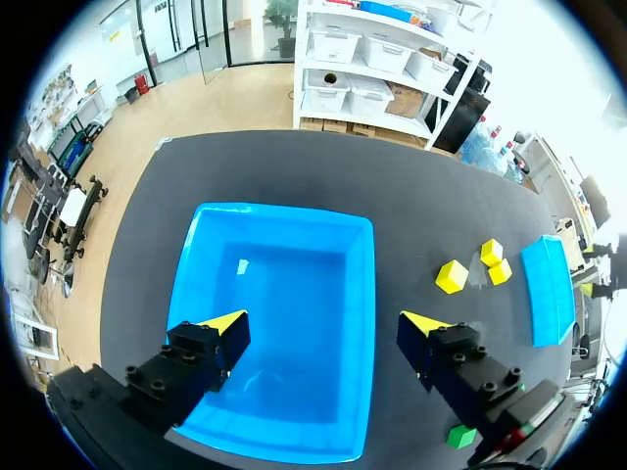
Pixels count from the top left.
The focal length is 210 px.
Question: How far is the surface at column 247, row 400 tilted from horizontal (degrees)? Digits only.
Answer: 0

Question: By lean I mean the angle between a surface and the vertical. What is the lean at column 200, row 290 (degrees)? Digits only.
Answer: 5

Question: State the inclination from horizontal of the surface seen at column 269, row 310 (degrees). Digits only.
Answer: 0

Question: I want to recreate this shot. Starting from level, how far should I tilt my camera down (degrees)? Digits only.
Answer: 65

